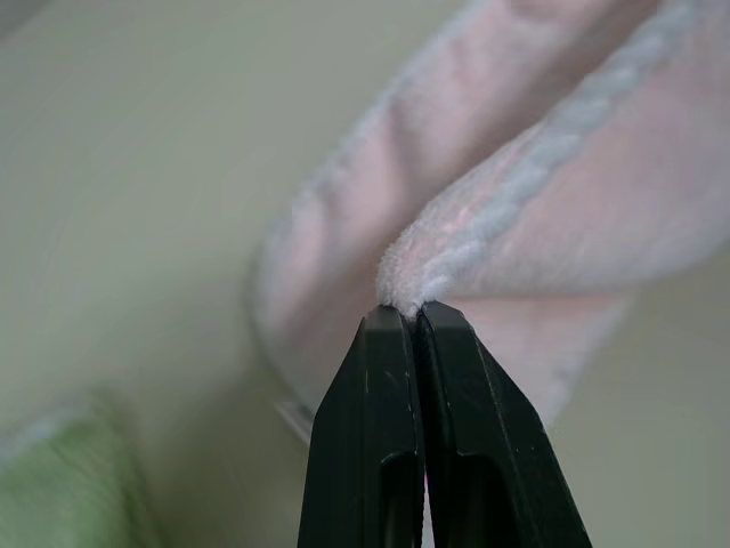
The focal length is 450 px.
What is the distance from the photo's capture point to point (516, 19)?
8.22 inches

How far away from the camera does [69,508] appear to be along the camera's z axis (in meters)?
0.139

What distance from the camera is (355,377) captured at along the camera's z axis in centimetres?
6.9

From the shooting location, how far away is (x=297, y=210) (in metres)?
0.201

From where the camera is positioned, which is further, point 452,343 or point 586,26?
point 586,26

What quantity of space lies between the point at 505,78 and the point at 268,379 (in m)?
0.164

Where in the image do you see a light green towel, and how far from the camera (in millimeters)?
(64,478), 145 millimeters

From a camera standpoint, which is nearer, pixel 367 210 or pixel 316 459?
pixel 316 459

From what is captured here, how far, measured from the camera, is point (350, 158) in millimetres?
203

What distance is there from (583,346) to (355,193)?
0.351 feet

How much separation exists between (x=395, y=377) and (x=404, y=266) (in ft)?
0.108

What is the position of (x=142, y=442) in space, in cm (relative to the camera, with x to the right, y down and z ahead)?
(-9.0, 6.7, 17.9)

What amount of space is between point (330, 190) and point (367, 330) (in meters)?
0.131

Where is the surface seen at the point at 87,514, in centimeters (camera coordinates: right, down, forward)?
(-8.7, 7.5, 13.9)

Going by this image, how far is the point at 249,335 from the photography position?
186mm

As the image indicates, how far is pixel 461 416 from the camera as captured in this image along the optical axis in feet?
0.207

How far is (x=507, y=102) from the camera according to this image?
19.2 cm
